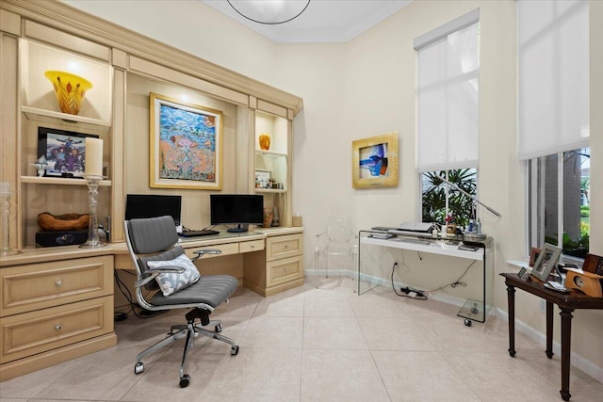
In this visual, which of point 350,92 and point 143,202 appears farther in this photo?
point 350,92

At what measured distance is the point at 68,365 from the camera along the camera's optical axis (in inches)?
72.0

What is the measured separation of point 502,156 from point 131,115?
3.83 metres

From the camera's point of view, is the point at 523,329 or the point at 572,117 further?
the point at 523,329

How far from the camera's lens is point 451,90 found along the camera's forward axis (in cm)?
303

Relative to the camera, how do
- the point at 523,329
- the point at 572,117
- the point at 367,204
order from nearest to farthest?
the point at 572,117 < the point at 523,329 < the point at 367,204

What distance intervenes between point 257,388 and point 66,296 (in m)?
1.54

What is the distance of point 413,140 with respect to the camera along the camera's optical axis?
3.32 metres

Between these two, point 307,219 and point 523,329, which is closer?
point 523,329

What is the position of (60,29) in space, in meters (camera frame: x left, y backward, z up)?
(1.98, -2.10, 1.41)

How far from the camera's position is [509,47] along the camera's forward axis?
2506 millimetres

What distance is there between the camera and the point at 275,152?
3.74 m

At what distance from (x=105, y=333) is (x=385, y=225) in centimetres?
324

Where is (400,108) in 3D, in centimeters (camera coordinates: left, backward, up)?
(-134, -345, 124)

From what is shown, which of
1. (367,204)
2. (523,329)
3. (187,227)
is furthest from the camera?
(367,204)

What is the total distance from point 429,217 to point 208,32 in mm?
3707

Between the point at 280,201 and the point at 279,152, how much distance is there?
75 cm

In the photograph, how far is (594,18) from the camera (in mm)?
1717

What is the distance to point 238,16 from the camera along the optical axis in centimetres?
355

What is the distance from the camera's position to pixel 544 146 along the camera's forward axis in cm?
221

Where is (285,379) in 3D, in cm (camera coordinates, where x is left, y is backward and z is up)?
(11, -171, -119)

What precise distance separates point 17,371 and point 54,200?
129cm

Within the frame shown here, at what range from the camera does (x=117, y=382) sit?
65.6 inches
